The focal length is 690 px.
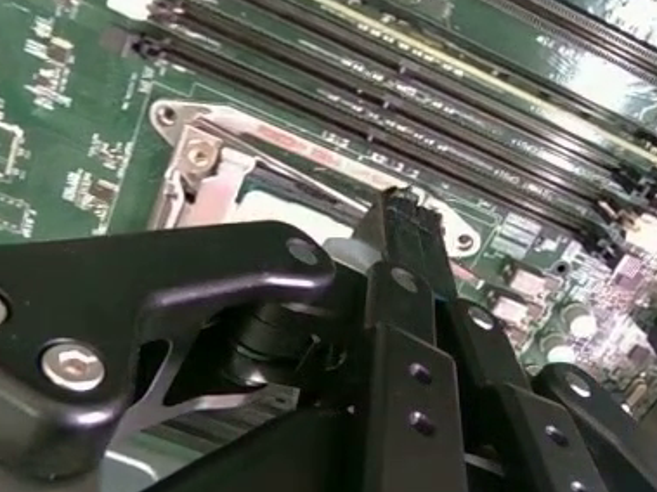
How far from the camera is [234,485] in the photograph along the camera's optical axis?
0.238 ft

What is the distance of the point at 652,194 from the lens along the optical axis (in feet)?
0.612

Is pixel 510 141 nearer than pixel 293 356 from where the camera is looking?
No

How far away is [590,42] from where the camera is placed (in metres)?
0.174

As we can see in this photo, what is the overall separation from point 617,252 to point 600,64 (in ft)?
0.168

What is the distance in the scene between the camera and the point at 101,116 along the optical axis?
19.6 cm

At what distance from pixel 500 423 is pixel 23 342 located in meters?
0.063

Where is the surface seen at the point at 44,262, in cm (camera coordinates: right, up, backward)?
(-3.5, -0.2, -8.6)

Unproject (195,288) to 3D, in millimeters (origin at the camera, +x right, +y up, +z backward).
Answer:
(-19, -6, -96)

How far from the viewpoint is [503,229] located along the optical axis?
0.679 ft

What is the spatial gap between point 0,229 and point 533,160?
0.527 feet

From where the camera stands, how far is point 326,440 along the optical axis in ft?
0.279

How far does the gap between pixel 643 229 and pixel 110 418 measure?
0.160 meters

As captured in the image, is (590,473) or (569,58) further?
(569,58)

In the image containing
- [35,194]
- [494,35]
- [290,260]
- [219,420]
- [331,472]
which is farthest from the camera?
[219,420]

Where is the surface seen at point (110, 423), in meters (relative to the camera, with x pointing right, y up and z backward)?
(-0.023, -0.019, -0.072)

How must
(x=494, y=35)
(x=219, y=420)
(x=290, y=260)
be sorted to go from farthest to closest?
(x=219, y=420) → (x=494, y=35) → (x=290, y=260)

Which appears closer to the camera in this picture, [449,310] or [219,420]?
[449,310]

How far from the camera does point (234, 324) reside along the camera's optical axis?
0.111 metres

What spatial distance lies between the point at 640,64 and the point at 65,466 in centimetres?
16.5

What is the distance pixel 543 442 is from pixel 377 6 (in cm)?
12.7

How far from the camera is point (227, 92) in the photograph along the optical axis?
0.630 ft

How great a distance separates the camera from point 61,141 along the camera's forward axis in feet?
0.655
